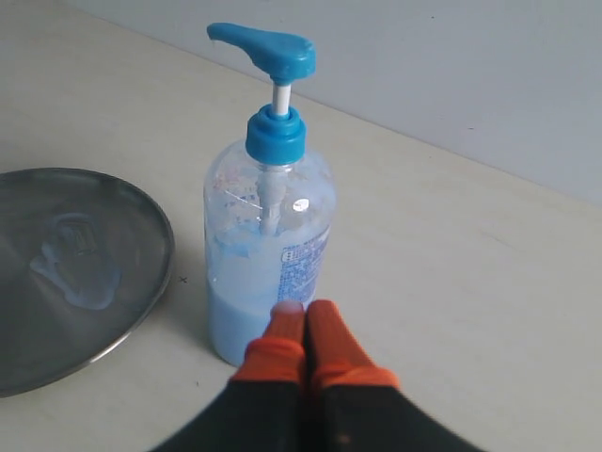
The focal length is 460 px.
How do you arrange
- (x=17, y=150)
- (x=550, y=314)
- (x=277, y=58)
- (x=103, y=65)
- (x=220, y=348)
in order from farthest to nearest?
(x=103, y=65) > (x=17, y=150) > (x=550, y=314) > (x=220, y=348) > (x=277, y=58)

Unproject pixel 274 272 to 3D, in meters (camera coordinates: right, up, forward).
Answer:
(-0.016, -0.040, 0.290)

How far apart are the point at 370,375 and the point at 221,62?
0.727 meters

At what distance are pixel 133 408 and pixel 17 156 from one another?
0.344m

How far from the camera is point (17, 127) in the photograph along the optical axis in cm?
57.5

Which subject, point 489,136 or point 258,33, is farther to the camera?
point 489,136

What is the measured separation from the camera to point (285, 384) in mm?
79

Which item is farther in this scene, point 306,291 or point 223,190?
point 306,291

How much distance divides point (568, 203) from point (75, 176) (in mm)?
582

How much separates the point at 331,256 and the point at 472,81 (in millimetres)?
285

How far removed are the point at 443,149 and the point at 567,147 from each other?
147 millimetres

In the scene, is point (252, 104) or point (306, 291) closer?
point (306, 291)

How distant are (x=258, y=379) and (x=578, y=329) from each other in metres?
0.461

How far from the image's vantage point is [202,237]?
1.563 feet

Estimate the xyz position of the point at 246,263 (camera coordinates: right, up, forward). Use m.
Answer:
(-0.033, -0.034, 0.285)

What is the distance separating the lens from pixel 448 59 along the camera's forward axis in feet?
1.860

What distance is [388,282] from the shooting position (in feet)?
1.510

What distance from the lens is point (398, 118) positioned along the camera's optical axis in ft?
2.126

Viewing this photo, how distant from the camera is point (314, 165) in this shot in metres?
0.285

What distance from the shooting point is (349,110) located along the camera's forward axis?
2.231ft

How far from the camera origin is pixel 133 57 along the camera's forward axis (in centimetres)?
73.5

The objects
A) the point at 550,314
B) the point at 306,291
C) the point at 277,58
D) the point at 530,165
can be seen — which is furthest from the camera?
the point at 530,165

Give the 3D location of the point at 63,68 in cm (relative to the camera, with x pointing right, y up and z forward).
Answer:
(-34.8, 20.6, 68.9)
